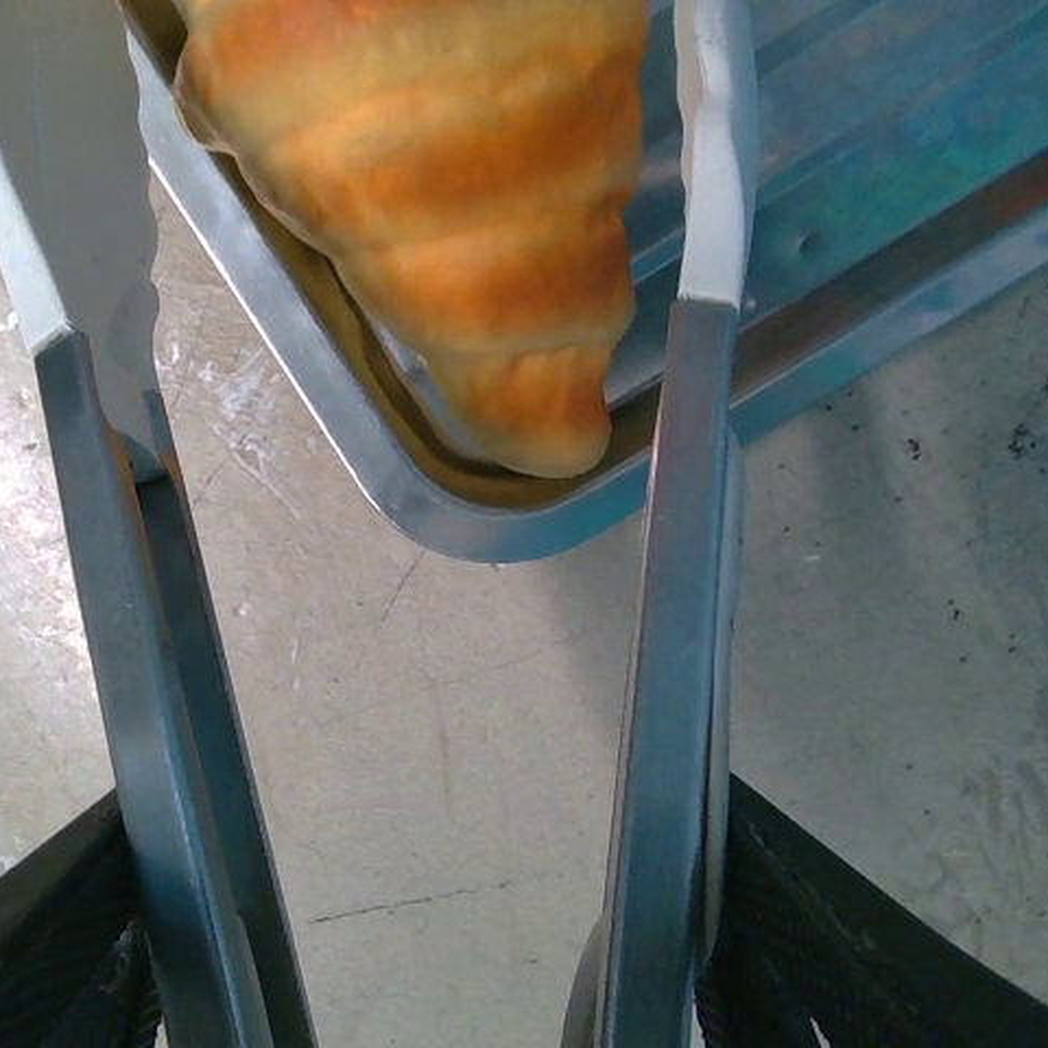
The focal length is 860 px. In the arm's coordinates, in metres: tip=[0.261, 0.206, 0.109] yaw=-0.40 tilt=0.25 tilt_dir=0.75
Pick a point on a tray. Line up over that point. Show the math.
Tray: at (935, 136)
Spot straight below the gripper: (383, 550)
Gap right in the image ≈ 0.118 m
Gap up in the image ≈ 0.087 m
Image right, in the arm's axes = (cos(yaw), sin(yaw)) = (cos(-0.40), sin(-0.40)) = (0.921, -0.389)
Image up, in the arm's axes = (-sin(yaw), cos(yaw)) = (0.389, 0.921)
Move = gap right · image right + gap up · image up = 0.118 · (0.921, -0.389) + 0.087 · (0.389, 0.921) = (0.143, 0.034) m
Goal = tip + move = (0.261, 0.206) + (0.143, 0.034) = (0.404, 0.240) m
Distance to move = √(0.143² + 0.034²) = 0.147 m
Lined up before the move (within 0.02 m)? 0.147 ≥ 0.02, so no
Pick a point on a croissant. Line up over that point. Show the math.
Croissant: at (442, 143)
Spot straight below the gripper: (383, 550)
Gap right in the image ≈ 0.009 m
Gap up in the image ≈ 0.078 m
Image right, in the arm's axes = (cos(yaw), sin(yaw)) = (cos(-0.40), sin(-0.40)) = (0.921, -0.389)
Image up, in the arm's axes = (-sin(yaw), cos(yaw)) = (0.389, 0.921)
Move = gap right · image right + gap up · image up = 0.009 · (0.921, -0.389) + 0.078 · (0.389, 0.921) = (0.039, 0.068) m
Goal = tip + move = (0.261, 0.206) + (0.039, 0.068) = (0.300, 0.274) m
Distance to move = √(0.039² + 0.068²) = 0.078 m
Lined up before the move (within 0.02 m)? 0.078 ≥ 0.02, so no
